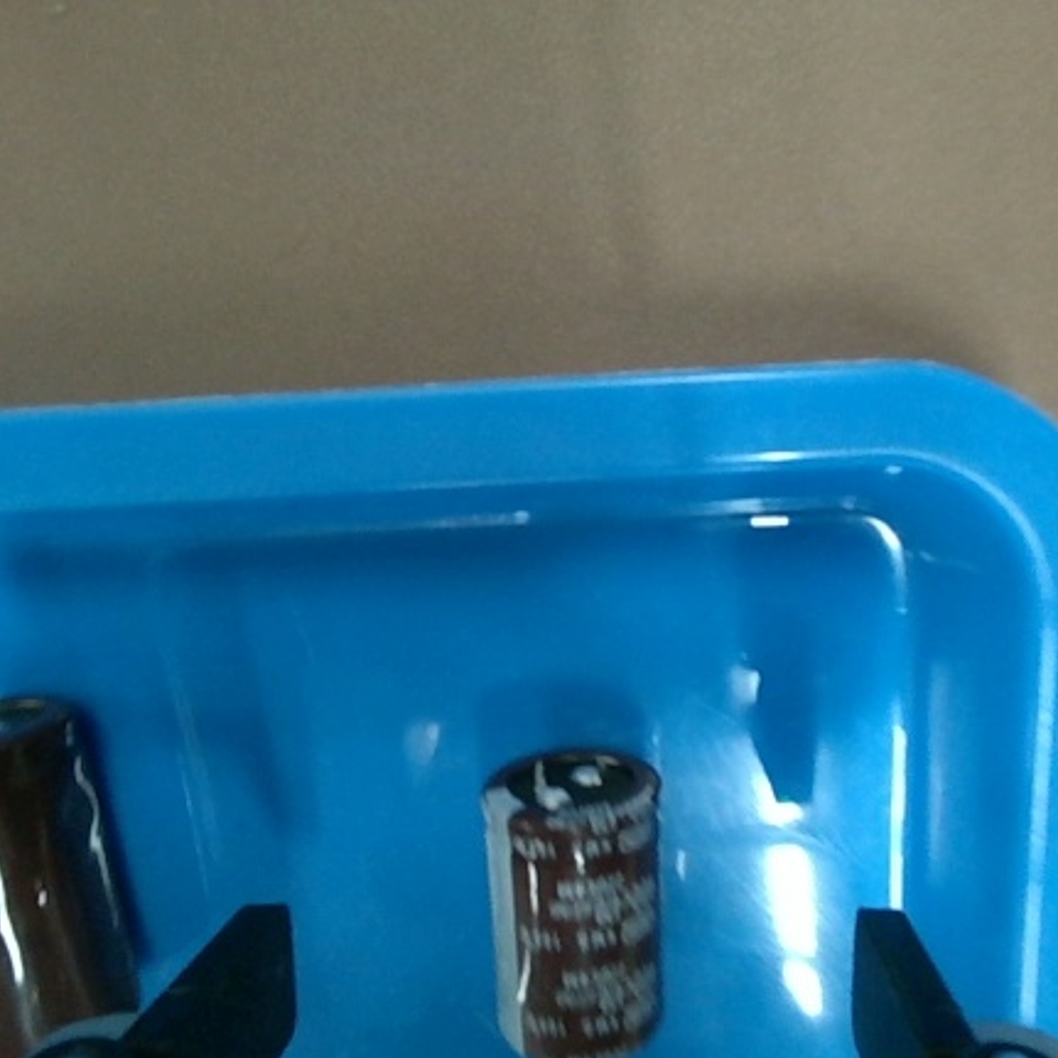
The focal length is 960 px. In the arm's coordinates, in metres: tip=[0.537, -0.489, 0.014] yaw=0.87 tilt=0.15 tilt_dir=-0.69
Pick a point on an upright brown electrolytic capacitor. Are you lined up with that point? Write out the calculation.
Upright brown electrolytic capacitor: pixel (578, 909)
Going straight down, the gripper lands at: (574, 959)
Error right in the image: about 0.002 m
Error up in the image: about 0.016 m
Image right, in the arm's axes = (cos(yaw), sin(yaw)) = (cos(0.87), sin(0.87)) = (0.645, 0.764)
Image up, in the arm's axes = (-sin(yaw), cos(yaw)) = (-0.764, 0.645)
Move = error right * image right + error up * image up = 0.002 * (0.645, 0.764) + 0.016 * (-0.764, 0.645) = (-0.011, 0.012) m
New position = tip + move = (0.537, -0.489) + (-0.011, 0.012) = (0.526, -0.477) m
Length of the move = sqrt((-0.011)^2 + 0.012^2) = 0.016 m
Lined up (within 0.02 m)? 0.016 < 0.02, so yes
